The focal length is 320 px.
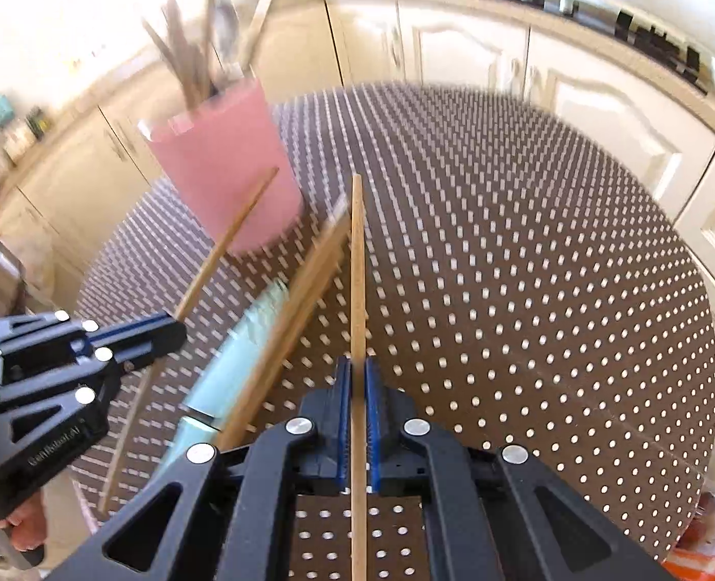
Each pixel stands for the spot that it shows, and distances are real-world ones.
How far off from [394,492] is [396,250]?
14.9cm

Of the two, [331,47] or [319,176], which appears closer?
[319,176]

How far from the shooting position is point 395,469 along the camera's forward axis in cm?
6.7

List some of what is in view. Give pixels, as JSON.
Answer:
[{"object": "orange packet", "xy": [700, 569]}]

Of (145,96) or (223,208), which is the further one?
(145,96)

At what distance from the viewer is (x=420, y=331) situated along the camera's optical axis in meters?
0.165

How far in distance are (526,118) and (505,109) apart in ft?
0.083

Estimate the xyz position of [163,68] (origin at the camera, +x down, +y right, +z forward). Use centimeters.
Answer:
(-68.7, -60.5, 66.2)

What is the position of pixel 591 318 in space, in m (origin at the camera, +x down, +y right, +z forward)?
(0.017, 0.139, 0.150)

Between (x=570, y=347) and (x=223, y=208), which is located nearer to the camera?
(x=570, y=347)

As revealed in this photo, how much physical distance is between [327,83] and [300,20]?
0.303m

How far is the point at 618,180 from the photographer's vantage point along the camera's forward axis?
0.660 feet

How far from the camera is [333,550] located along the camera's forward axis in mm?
111

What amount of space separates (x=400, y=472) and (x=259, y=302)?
0.145 metres

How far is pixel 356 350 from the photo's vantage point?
124 millimetres

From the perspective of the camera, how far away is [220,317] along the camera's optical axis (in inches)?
7.32

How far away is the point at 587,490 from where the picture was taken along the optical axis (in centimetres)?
10.3

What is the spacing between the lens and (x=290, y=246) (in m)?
0.209
